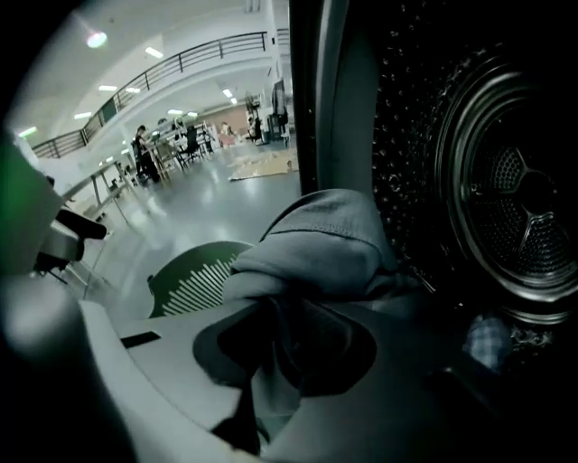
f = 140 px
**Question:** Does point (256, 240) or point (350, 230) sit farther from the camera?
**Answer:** Point (256, 240)

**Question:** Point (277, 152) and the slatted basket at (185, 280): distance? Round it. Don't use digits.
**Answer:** Two hundred thirty-seven centimetres

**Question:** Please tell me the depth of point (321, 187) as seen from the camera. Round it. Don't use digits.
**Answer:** Fourteen centimetres

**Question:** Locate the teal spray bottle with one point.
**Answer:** No teal spray bottle in view

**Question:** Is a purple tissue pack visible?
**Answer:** No

